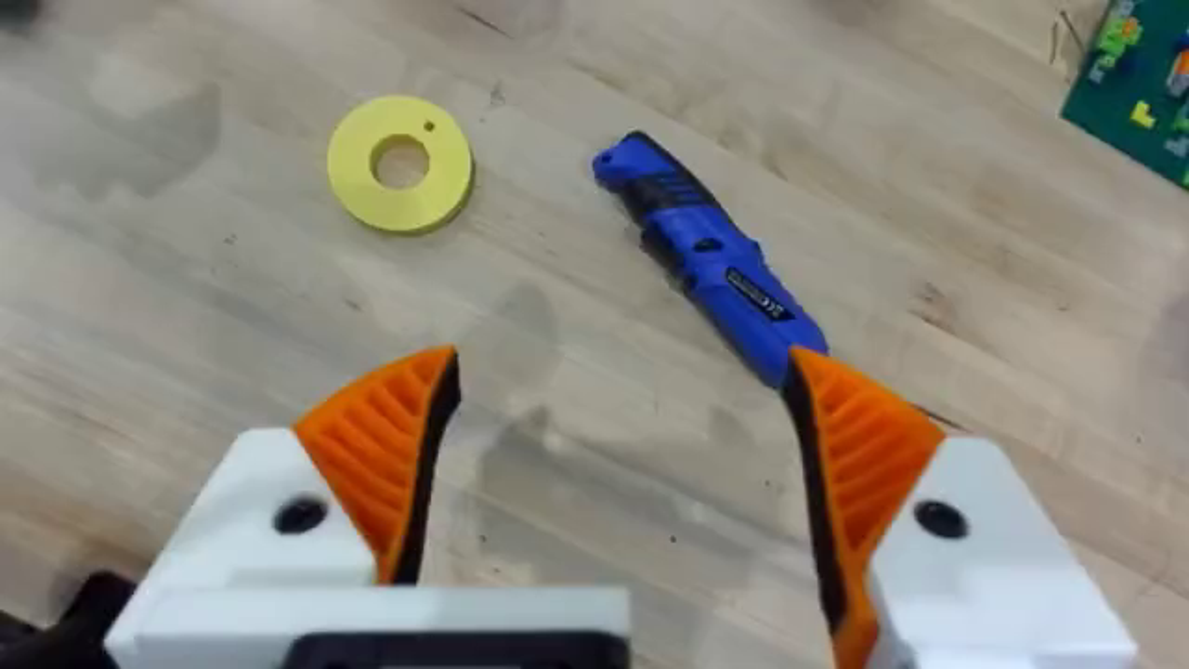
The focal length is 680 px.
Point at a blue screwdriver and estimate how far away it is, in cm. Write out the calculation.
Position in the image: (716, 261)
Endpoints: (679, 282), (739, 230)
Span in the image = √((739 − 679)² + (282 − 230)²) = 79 px
Real span ≈ 5.0 cm
Distance from the camera = focal length × real span / span in the image = 680 × 5.0 / 79 = 43.0 cm
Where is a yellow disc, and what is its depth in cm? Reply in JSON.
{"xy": [400, 164], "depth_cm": 44.4}
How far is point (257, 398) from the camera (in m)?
0.417
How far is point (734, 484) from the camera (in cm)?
44.7
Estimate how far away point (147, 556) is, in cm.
39.7
